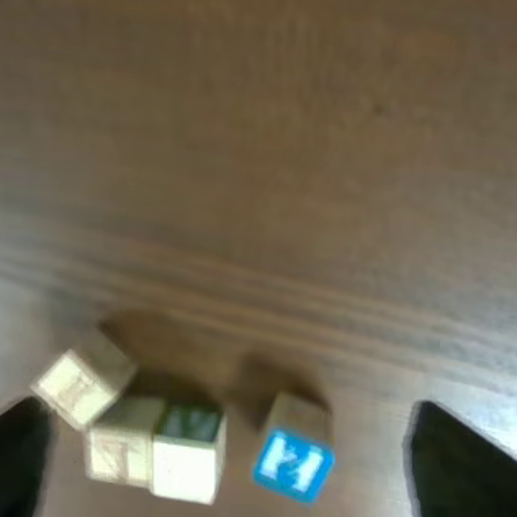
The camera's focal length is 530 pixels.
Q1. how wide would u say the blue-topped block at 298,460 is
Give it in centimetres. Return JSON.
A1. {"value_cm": 3.0}

